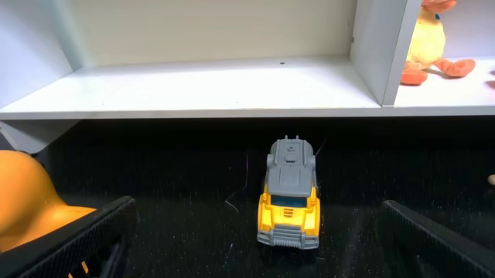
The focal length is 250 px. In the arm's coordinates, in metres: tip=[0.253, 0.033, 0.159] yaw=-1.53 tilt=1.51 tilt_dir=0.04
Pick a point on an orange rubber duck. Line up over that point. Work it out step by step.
Orange rubber duck: at (27, 196)
Going straight down, the gripper lands: below the picture
Offset right in the picture ≈ -0.164 m
Offset up in the picture ≈ 0.061 m
Picture right, in the arm's axes = (cos(yaw), sin(yaw)) = (cos(-1.53), sin(-1.53)) = (0.041, -0.999)
Picture up, in the arm's axes = (-sin(yaw), cos(yaw)) = (0.999, 0.041)
Move = offset right × picture right + offset up × picture up = -0.164 × (0.041, -0.999) + 0.061 × (0.999, 0.041) = (0.054, 0.166) m
Target = tip + move = (0.253, 0.033) + (0.054, 0.166) = (0.307, 0.199) m
Distance to move = √(0.054² + 0.166²) = 0.175 m
Lined up already (within 0.02 m)? 0.175 ≥ 0.02, so no
